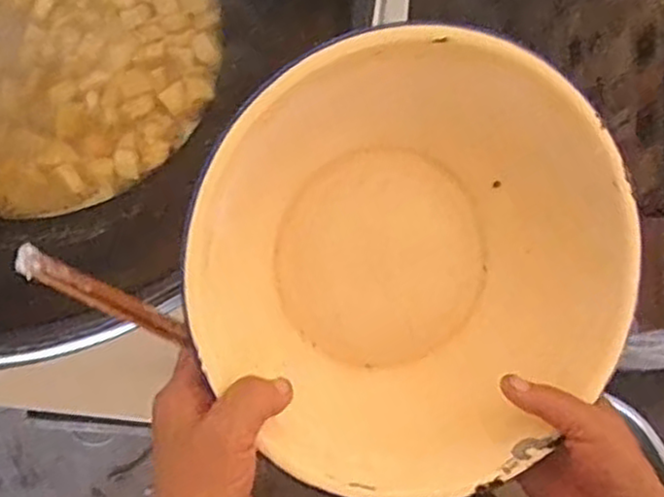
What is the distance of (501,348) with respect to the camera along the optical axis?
0.466m

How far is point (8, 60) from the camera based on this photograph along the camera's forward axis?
27.43 inches

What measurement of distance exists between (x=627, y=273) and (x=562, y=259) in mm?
40

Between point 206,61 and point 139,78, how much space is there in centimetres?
6.7

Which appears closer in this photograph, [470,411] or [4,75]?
[470,411]

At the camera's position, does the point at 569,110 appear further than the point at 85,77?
No

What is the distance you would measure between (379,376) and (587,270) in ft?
0.460

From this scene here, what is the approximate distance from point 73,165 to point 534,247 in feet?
1.451

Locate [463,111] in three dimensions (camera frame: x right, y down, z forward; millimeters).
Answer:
(75, -79, 420)

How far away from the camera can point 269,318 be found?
1.405 ft

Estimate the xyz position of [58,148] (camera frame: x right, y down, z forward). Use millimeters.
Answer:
(-259, -95, 689)

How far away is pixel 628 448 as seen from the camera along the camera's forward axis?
0.395 metres

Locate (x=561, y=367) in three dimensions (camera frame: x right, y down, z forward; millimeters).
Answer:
(138, 72, 444)

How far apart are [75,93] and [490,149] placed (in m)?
0.438

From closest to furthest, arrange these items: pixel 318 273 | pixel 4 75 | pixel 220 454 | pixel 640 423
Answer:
pixel 220 454
pixel 318 273
pixel 4 75
pixel 640 423

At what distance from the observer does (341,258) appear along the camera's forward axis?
1.482ft

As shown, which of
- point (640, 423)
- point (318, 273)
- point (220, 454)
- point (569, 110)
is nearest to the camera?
point (220, 454)

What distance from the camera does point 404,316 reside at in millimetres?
466

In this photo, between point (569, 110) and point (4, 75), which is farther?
point (4, 75)

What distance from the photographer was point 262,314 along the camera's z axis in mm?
425

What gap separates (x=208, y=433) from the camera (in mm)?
338

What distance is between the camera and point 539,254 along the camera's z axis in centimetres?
45.4

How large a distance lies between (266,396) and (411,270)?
14.7cm
